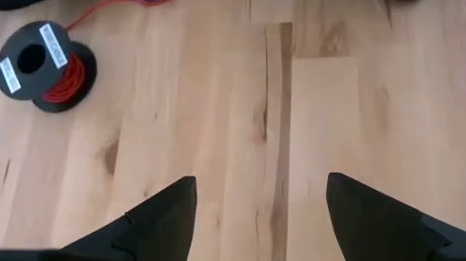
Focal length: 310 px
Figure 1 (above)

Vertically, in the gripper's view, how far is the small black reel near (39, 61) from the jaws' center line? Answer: up by 28 millimetres
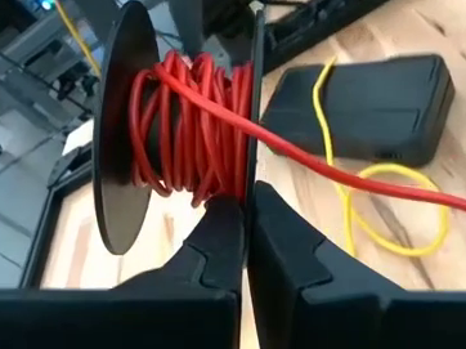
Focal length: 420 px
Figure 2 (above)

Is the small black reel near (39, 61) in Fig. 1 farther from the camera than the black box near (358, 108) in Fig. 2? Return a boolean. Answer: false
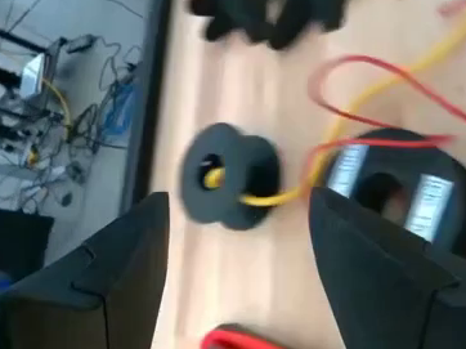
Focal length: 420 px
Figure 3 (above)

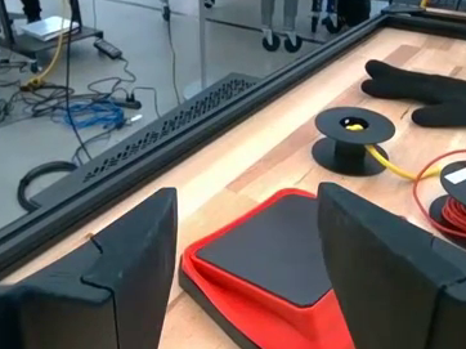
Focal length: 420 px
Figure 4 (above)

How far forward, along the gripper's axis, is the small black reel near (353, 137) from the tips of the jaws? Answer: 231 millimetres
